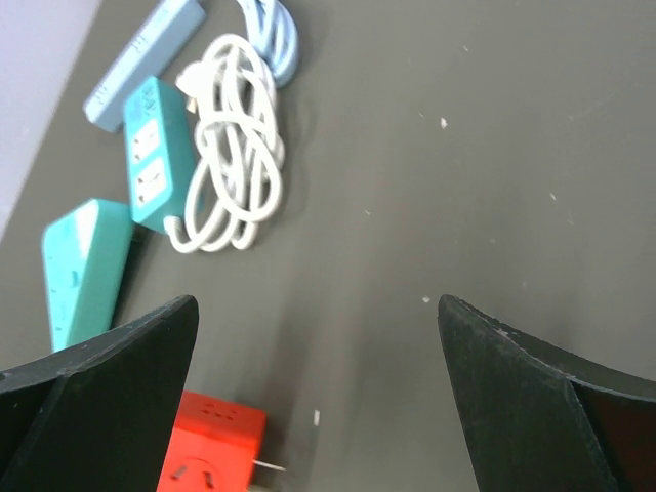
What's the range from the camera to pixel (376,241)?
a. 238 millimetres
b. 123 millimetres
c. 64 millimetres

a

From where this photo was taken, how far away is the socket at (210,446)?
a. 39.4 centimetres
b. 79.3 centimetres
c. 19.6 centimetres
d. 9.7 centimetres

c

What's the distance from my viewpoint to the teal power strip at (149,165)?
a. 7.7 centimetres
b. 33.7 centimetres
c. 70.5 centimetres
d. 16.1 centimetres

b

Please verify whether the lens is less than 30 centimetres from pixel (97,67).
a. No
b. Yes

a

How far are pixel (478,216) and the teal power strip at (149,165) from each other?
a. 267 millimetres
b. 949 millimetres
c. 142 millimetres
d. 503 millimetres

a

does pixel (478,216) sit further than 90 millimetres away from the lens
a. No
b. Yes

b

